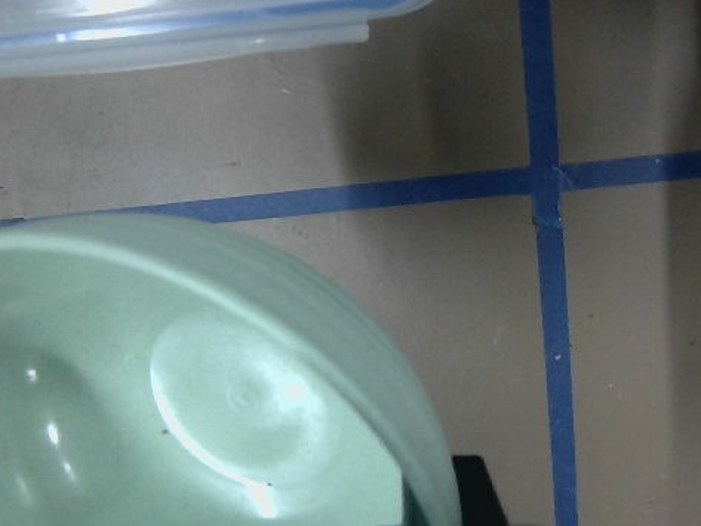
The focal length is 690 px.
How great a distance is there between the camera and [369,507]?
0.594ft

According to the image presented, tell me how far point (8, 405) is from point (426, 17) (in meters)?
0.17

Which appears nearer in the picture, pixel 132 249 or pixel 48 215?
pixel 132 249

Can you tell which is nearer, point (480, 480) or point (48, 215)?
point (480, 480)

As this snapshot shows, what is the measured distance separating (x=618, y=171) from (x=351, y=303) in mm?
127

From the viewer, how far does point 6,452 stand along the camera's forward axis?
0.18 m

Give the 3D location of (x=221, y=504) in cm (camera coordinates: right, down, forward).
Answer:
(-3.6, 6.8, 19.8)

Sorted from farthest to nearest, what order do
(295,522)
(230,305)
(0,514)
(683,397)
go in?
1. (683,397)
2. (295,522)
3. (0,514)
4. (230,305)

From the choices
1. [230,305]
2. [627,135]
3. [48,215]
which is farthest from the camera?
[48,215]

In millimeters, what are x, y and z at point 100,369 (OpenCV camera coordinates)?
(-65, 28, 186)

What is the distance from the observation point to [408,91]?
239 mm

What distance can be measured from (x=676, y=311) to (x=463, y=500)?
0.502ft

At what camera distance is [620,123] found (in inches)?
8.98

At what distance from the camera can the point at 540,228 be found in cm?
24.9

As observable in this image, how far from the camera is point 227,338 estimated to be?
18.7cm

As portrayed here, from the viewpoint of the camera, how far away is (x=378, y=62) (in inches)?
9.33

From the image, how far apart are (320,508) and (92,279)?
88 mm

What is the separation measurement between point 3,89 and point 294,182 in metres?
0.12

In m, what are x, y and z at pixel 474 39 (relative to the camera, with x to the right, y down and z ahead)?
(0.042, -0.075, 0.227)

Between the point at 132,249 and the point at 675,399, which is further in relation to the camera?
the point at 675,399

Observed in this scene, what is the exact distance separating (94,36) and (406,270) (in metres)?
0.14

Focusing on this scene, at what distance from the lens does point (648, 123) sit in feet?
0.74

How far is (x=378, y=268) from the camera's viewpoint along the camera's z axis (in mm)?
268
